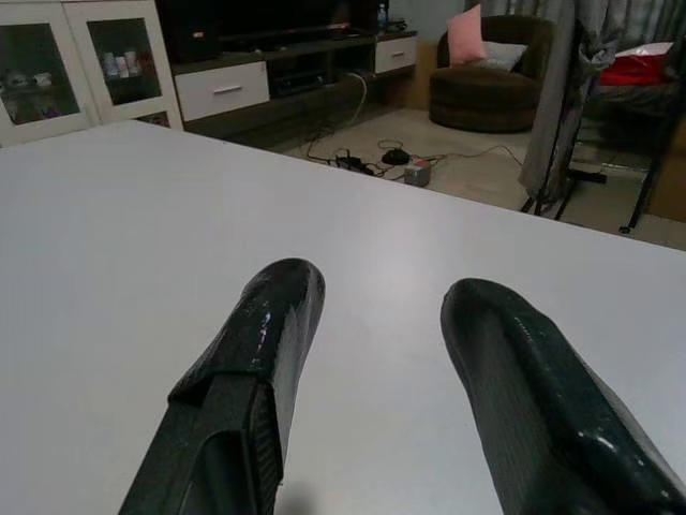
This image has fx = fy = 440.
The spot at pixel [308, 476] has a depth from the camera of 148mm.
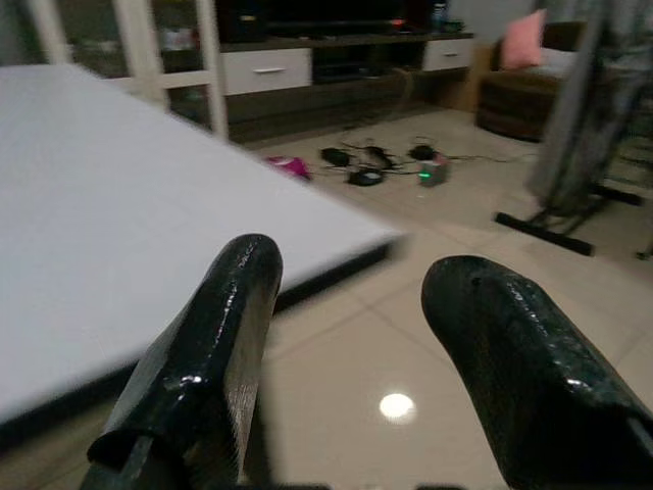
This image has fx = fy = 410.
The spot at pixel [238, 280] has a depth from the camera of 76mm.
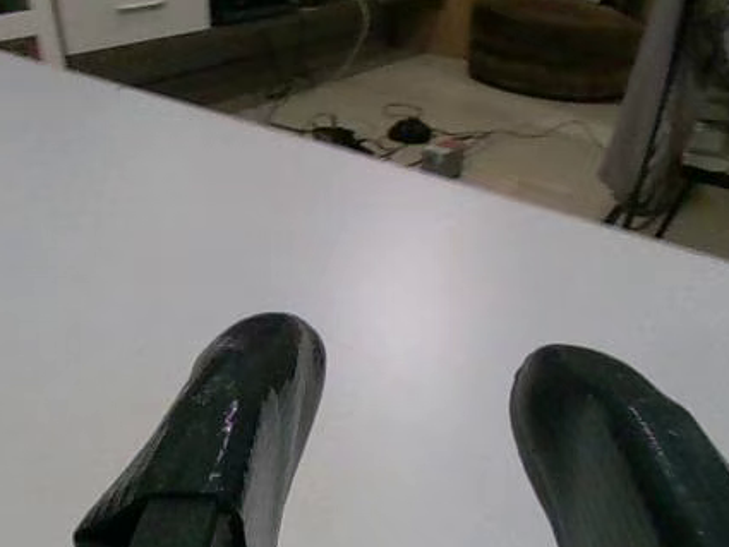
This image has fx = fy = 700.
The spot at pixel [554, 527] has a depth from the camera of 83mm.
